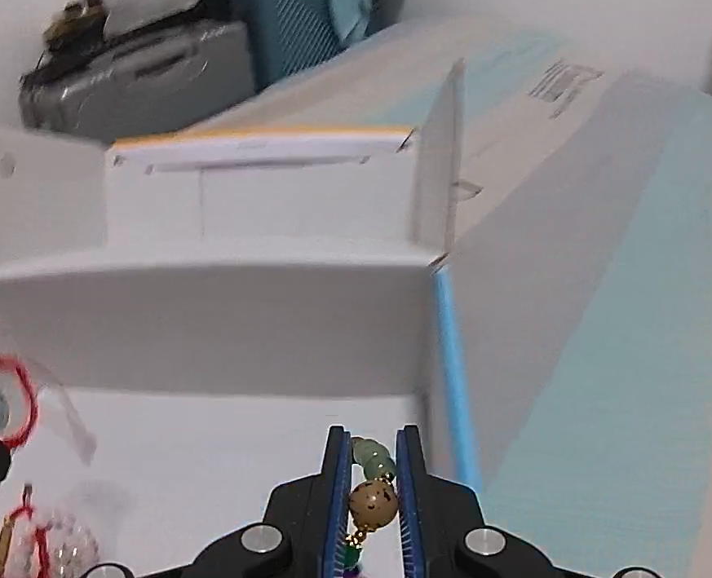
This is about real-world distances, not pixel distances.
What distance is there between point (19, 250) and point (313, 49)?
911mm

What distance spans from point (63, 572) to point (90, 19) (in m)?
0.922

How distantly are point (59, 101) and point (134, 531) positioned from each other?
0.710 meters

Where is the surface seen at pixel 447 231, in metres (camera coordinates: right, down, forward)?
(0.052, -0.033, 0.282)

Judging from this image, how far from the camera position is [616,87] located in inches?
34.27

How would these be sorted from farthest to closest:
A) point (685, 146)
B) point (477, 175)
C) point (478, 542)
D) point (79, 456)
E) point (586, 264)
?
point (685, 146), point (477, 175), point (586, 264), point (79, 456), point (478, 542)

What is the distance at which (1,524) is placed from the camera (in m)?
0.273

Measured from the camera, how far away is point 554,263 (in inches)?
18.80

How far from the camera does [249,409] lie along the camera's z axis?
35.1 centimetres

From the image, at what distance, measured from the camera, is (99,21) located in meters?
0.770

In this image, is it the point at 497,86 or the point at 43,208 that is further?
the point at 497,86

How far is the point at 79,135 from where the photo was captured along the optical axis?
28.78 inches

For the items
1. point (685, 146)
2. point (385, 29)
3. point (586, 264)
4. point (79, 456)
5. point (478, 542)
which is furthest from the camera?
point (385, 29)

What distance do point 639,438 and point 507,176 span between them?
40.8 cm

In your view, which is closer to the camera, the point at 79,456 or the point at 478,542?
the point at 478,542

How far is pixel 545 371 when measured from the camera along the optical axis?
0.367 metres

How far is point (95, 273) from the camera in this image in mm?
295

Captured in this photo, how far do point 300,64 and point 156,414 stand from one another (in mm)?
939

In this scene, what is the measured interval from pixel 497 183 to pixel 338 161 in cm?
22.5

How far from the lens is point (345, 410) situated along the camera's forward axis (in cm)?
34.9

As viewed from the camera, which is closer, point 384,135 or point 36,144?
point 36,144

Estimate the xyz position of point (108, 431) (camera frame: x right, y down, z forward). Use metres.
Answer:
(-0.190, 0.105, 0.339)

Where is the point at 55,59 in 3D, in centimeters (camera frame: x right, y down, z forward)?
(-56.5, -43.9, 75.2)
